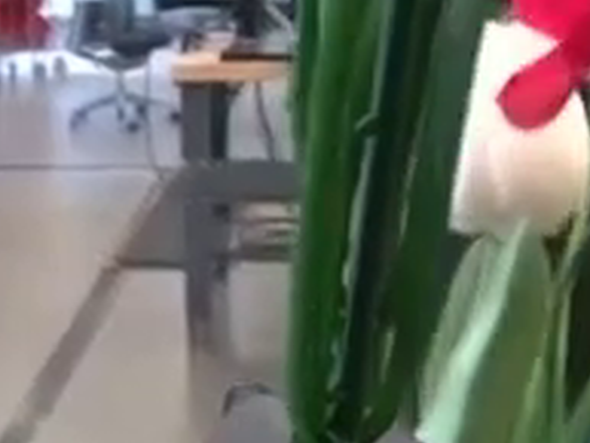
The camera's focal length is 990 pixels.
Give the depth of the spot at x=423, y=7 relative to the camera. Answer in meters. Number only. 0.08
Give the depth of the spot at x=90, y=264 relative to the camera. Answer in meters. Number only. 3.37
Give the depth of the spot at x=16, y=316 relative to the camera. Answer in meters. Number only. 2.95
